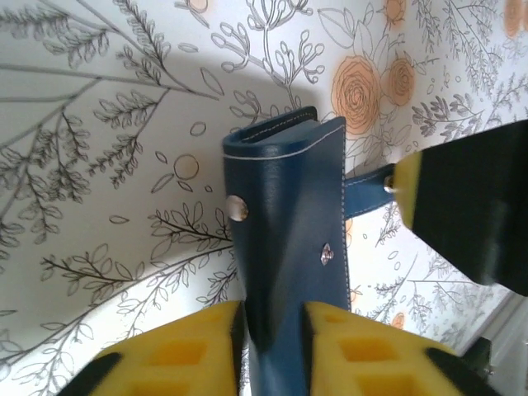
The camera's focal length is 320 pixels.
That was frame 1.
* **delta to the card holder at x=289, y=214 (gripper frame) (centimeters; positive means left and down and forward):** (-0.5, -2.7, +1.3)
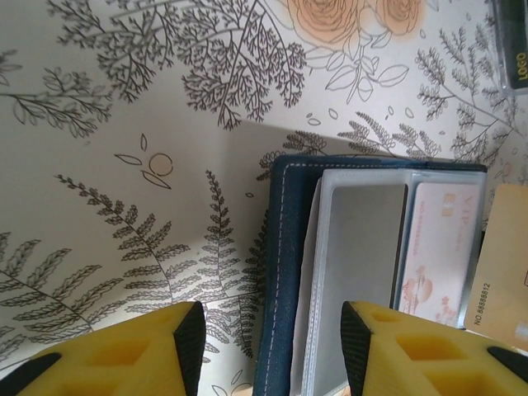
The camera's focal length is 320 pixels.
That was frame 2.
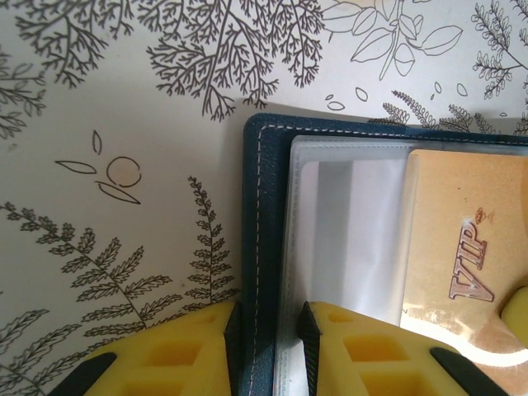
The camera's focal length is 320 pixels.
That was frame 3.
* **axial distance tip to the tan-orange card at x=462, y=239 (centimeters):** 3.0
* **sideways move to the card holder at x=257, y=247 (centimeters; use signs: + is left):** +0.4
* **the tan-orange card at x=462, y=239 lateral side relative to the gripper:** right
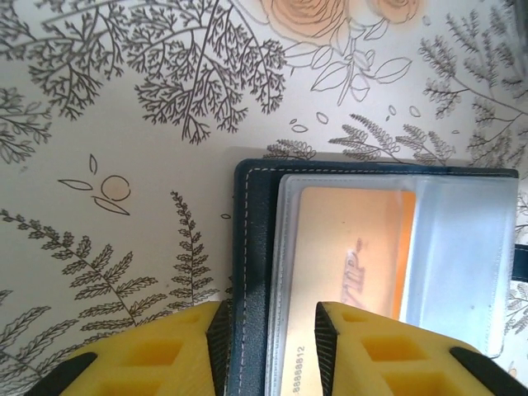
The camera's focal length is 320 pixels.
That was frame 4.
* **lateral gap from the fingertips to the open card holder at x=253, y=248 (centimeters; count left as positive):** +0.6
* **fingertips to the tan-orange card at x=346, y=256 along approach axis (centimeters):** 2.5
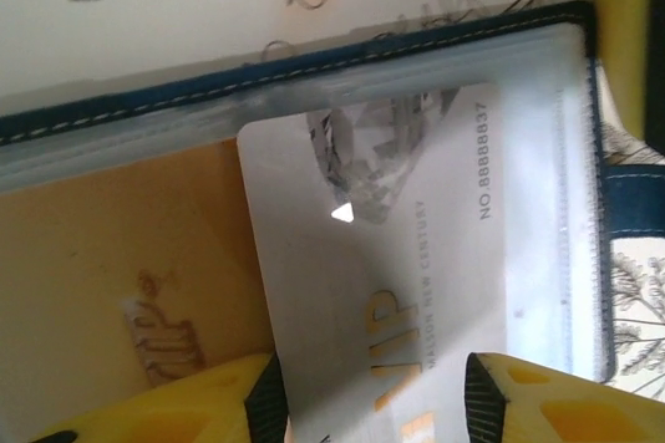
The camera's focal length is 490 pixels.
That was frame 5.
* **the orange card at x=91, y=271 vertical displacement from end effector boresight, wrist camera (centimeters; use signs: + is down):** -2.7
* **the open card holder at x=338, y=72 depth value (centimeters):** 9.1
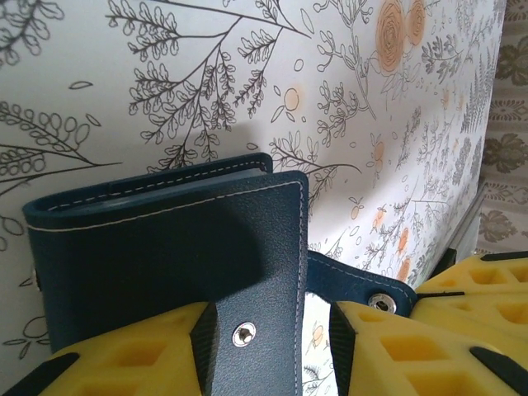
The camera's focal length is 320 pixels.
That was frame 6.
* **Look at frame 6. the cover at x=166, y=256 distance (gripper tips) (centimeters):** 3.6
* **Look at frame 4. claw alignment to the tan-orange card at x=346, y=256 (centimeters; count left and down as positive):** (-2.7, -0.3)
